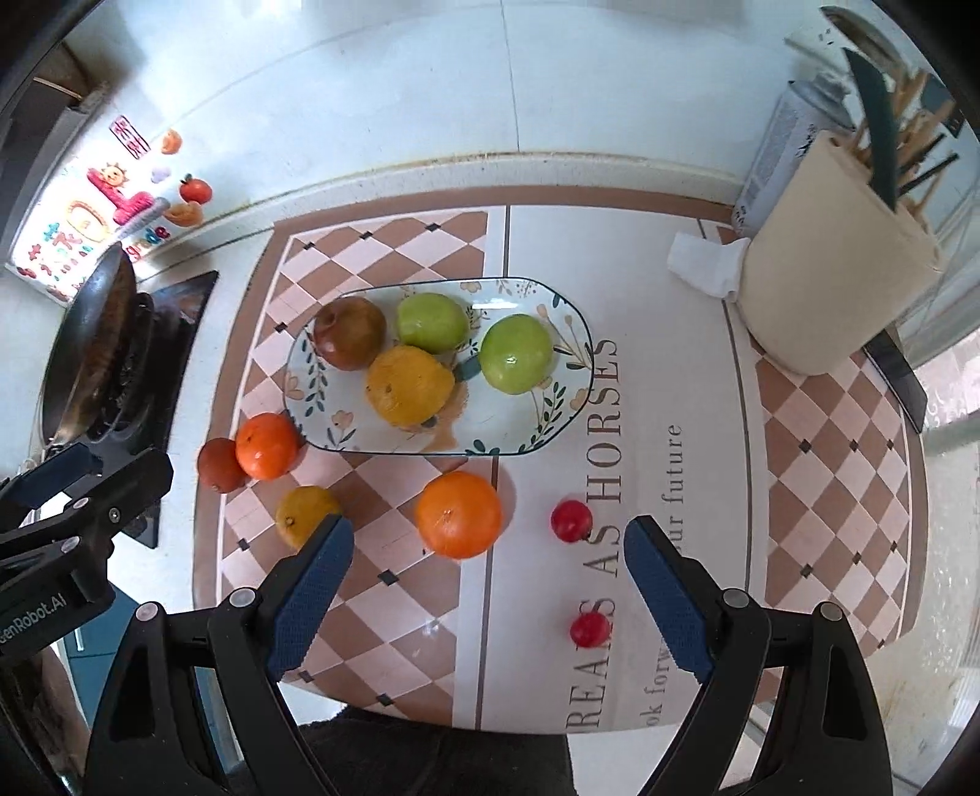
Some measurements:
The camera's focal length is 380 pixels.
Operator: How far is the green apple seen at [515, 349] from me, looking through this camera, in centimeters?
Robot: ~26.9 cm.
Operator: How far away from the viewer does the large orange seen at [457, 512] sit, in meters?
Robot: ~0.250 m.
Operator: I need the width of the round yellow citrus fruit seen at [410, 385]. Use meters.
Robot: ~0.062 m.
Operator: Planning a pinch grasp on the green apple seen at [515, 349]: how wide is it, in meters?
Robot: ~0.059 m.
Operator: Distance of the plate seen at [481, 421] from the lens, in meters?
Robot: ~0.306 m.
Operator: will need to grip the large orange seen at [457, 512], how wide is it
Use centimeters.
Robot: ~6.1 cm.
